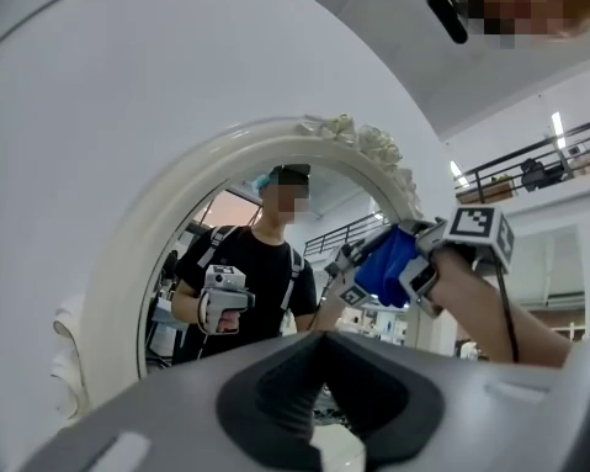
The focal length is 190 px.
Along the camera's viewing axis, the spot at (471, 113) is 7.3 feet out.
Between the spot at (210, 133) and the spot at (407, 86), the one more in the foreground is the spot at (210, 133).
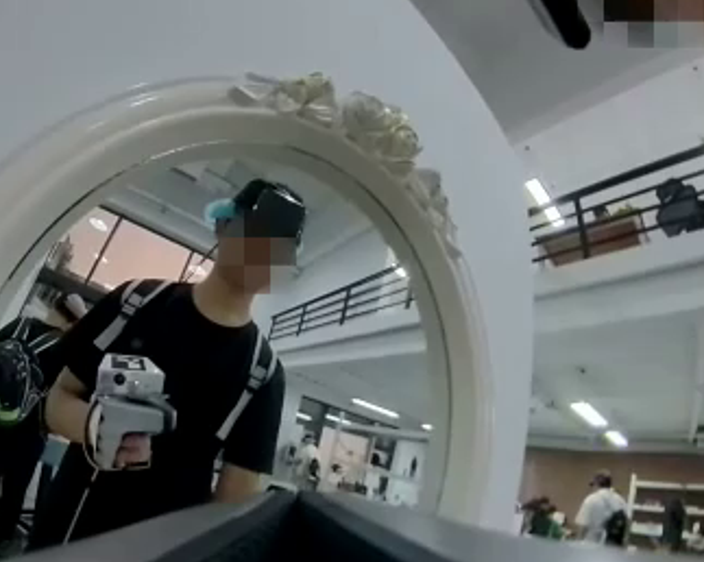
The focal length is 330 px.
Along the camera's viewing axis, the spot at (484, 129) is 2.5 feet out.
Between the spot at (11, 203) and the spot at (593, 327), the one more in the foreground is the spot at (11, 203).
